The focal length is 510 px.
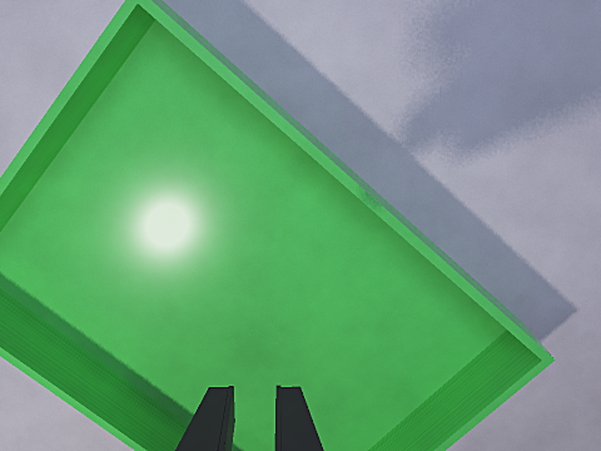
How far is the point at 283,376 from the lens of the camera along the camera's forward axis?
37.3 cm

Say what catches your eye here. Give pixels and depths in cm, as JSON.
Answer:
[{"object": "tray", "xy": [219, 266], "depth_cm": 34.8}]

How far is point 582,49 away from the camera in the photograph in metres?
0.310

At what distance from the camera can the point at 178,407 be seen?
381 millimetres

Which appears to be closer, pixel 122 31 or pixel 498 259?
pixel 122 31

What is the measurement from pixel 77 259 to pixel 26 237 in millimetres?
37

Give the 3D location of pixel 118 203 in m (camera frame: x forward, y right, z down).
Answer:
(0.335, -0.121, -0.015)

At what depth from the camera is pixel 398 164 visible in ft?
1.083

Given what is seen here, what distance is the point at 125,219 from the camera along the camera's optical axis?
33.8 cm

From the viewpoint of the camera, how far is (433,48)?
0.309m

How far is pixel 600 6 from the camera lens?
0.303 metres

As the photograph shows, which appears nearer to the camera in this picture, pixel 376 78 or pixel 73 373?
pixel 376 78

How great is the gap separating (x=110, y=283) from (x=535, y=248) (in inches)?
11.42

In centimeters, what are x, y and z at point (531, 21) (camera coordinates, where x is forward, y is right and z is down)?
(30.5, 13.5, -12.0)

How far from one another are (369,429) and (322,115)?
0.769ft

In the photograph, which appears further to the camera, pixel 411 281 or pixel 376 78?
pixel 411 281

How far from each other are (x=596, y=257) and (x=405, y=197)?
136mm

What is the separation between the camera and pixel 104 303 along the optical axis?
0.356 m
